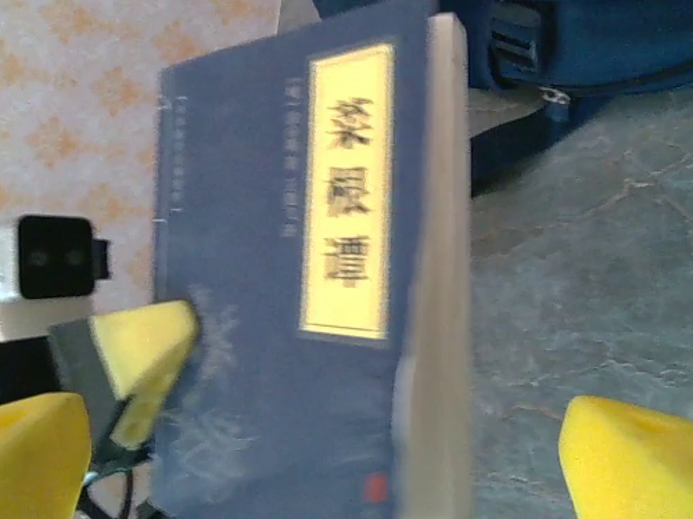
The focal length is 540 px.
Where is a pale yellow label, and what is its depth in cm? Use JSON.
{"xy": [351, 83], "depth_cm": 17.6}
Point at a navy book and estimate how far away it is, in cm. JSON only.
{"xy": [313, 179], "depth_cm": 18.2}
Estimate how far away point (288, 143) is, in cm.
19.0
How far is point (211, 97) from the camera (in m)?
0.216
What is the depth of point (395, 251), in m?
0.161
